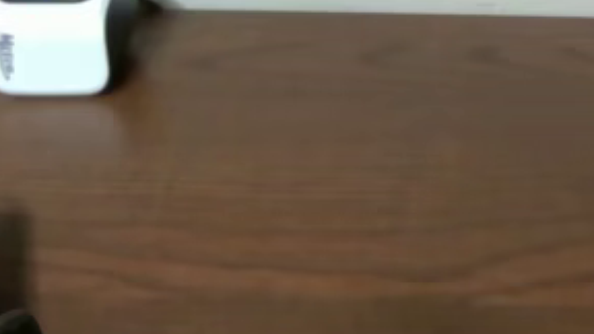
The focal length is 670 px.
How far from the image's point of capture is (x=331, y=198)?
1.251 feet

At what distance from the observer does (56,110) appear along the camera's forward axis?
47.9 centimetres

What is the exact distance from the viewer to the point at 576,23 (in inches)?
21.96

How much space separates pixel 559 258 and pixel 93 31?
0.325m

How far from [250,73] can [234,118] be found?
6.5 cm

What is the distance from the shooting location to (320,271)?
0.336 metres

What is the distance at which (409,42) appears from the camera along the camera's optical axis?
541 millimetres

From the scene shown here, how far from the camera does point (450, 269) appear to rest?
331 millimetres

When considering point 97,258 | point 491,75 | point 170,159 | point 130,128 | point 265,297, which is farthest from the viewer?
point 491,75

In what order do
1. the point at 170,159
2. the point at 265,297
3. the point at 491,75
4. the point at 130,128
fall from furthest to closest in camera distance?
the point at 491,75 > the point at 130,128 > the point at 170,159 > the point at 265,297

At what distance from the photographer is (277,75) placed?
0.503m

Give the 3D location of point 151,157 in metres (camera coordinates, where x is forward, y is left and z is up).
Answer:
(0.425, 0.088, 0.006)

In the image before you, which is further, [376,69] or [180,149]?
[376,69]

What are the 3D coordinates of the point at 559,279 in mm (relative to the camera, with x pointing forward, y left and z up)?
(319, -129, -55)

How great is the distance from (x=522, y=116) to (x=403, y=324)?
0.201 metres

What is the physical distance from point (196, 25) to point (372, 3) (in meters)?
0.155

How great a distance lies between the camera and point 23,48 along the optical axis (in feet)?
1.525

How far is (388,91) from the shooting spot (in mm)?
478

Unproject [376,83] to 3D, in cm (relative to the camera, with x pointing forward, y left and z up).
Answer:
(48.7, -5.9, 6.2)

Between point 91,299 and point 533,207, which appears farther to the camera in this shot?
point 533,207

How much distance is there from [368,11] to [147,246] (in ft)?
1.072

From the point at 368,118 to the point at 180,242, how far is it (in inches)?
6.14

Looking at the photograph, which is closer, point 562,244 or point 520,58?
point 562,244
